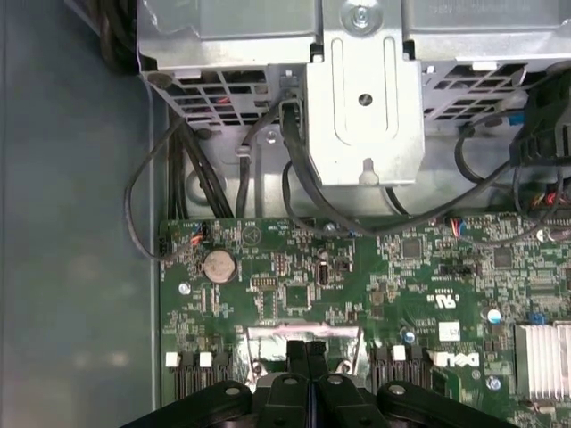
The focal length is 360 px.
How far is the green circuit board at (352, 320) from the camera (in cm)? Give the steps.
Physical span ≈ 22.6 cm
Opposite edges: (161, 315), (515, 325)
Apparent span = sqrt((515 - 161)^2 + (325 - 315)^2) = 354 px
Distance from the camera = focal length * physical span / apparent span = 360 * 22.6 / 354 = 23.0 cm
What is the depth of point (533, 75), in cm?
16.7
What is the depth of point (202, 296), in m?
0.228
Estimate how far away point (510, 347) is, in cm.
22.2
